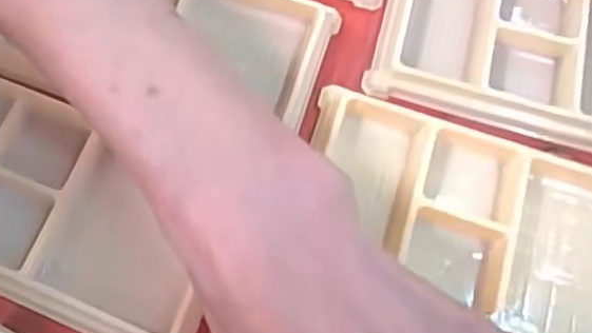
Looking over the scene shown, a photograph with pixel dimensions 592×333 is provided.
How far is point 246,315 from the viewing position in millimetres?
189

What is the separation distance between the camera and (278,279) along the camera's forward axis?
18.7cm

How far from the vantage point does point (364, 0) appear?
31.1 cm

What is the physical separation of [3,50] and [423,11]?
0.180 metres

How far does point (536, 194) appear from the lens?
11.23 inches

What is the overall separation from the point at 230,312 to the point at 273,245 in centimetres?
2.2

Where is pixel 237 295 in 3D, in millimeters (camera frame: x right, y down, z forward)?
(-16, 34, 188)

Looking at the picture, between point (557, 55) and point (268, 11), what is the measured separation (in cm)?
11.6

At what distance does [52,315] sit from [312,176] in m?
0.112

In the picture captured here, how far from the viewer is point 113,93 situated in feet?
0.605

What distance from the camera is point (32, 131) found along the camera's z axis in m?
0.265

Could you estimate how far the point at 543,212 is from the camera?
285 mm

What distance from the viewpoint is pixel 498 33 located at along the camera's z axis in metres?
0.307

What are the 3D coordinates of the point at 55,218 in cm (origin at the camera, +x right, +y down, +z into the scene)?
(-8.6, 1.9, 24.3)

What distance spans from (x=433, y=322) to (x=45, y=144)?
0.155m

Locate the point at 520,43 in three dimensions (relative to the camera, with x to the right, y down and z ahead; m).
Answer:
(0.089, -0.051, 0.310)

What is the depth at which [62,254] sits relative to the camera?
0.241 meters

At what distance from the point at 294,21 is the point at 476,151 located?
0.088 meters
